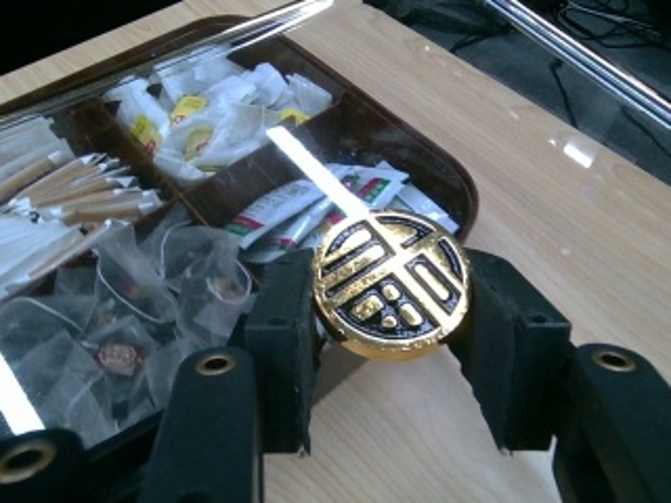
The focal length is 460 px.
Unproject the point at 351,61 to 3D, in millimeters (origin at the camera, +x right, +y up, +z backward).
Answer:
(14, 169, -405)

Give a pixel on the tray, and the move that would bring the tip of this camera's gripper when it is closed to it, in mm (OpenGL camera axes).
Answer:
[451,181], offset (53, 45, -139)

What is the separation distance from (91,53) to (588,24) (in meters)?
1.750

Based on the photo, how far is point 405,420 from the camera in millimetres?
239

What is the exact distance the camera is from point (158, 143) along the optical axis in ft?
0.965

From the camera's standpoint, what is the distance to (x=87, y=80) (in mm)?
303

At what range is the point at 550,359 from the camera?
70 millimetres

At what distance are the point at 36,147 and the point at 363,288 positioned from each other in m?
0.279

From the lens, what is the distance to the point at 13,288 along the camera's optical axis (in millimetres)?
223

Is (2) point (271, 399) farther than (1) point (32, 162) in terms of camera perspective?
No

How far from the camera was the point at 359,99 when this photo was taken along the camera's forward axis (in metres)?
0.283

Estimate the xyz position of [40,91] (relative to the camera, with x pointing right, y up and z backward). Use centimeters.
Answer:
(-18.7, 10.2, -29.2)

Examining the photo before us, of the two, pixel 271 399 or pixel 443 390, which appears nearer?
pixel 271 399

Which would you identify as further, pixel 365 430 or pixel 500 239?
pixel 500 239

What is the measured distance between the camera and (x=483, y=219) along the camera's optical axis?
1.017 ft

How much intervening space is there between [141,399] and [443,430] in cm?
14.8

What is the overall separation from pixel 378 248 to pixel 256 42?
0.949ft

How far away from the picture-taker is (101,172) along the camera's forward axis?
0.938ft
